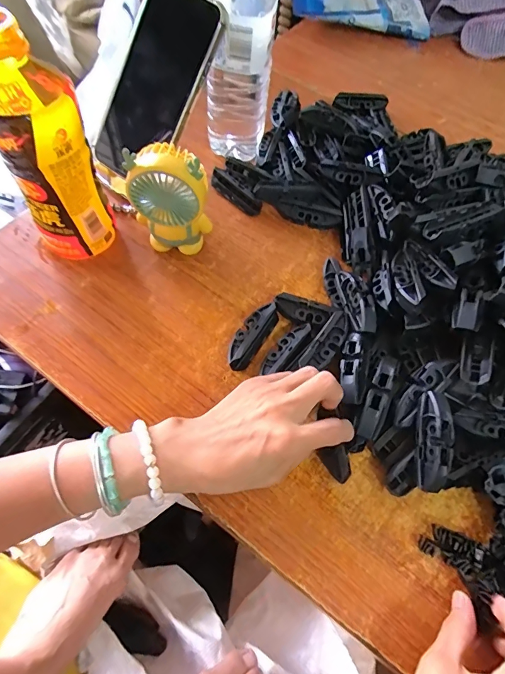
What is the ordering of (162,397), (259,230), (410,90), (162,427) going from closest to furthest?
(162,427)
(162,397)
(259,230)
(410,90)

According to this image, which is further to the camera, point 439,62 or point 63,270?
point 439,62

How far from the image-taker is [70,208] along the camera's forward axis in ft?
1.143

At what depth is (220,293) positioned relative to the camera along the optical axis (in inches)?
15.63

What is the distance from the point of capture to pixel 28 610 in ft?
1.377

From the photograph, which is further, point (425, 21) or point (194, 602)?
point (425, 21)

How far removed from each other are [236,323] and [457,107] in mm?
477

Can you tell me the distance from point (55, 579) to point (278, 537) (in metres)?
0.297

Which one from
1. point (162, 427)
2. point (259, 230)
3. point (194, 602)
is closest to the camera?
point (162, 427)

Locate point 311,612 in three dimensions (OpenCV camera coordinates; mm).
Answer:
(79, 368, 541)

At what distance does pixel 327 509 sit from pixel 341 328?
0.145m

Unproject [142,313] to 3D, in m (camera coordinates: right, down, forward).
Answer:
(-0.103, -0.022, 0.380)

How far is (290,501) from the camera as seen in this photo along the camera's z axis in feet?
1.021

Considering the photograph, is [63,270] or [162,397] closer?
[162,397]

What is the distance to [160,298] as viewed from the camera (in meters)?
0.389

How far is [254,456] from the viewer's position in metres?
0.265

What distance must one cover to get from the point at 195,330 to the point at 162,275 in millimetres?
72

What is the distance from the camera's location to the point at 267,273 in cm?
41.2

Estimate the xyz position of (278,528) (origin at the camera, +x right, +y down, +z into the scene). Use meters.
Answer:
(0.019, 0.143, 0.302)

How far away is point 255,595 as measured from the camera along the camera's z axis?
0.568 meters

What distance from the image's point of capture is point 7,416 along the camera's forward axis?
60.4 centimetres

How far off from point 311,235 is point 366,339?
5.97 inches

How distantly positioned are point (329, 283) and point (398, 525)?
8.44 inches
